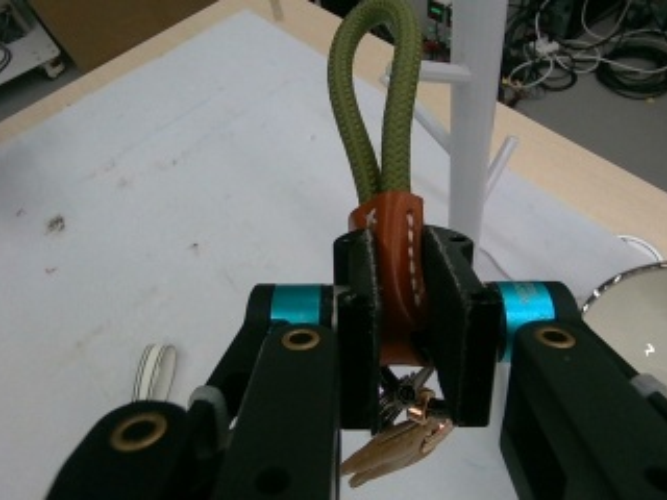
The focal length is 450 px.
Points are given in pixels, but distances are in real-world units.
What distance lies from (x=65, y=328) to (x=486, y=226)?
356mm

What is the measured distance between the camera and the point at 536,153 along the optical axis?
16.31 inches

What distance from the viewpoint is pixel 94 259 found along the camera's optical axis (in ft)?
1.370

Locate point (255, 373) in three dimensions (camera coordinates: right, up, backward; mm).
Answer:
(-11, -17, -63)

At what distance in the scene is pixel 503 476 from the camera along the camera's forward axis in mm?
267

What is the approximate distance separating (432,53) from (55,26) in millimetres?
1349

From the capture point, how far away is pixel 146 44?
25.43 inches

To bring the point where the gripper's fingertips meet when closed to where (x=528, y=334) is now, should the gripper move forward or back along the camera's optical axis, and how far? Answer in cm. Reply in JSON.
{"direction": "back", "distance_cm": 4.2}

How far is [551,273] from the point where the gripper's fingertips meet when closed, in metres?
0.261

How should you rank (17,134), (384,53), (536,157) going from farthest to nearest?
(17,134) > (384,53) > (536,157)

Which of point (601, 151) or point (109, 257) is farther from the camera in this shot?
point (601, 151)

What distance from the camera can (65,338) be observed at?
0.377 metres

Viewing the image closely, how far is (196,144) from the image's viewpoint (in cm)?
47.9

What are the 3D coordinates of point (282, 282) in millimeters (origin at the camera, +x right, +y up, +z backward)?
(-41, -26, -369)

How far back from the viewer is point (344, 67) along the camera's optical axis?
0.123 m

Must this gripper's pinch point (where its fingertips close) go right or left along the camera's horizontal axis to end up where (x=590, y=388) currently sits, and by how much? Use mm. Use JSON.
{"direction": "right", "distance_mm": 20}

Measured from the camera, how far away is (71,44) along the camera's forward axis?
172.8 cm

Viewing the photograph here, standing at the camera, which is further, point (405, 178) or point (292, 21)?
point (292, 21)

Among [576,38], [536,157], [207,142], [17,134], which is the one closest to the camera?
[536,157]

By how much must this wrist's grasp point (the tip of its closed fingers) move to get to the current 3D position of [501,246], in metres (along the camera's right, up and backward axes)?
(0.117, 0.009, -0.236)

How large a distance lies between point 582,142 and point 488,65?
1.207 metres

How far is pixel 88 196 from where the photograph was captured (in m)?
0.465

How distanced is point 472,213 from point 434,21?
4.728ft

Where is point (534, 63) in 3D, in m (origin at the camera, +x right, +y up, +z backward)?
(0.621, 0.576, -1.366)

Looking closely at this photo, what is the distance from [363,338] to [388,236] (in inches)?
1.17

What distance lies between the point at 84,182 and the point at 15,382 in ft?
0.687

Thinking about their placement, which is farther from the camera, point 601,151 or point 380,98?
point 601,151
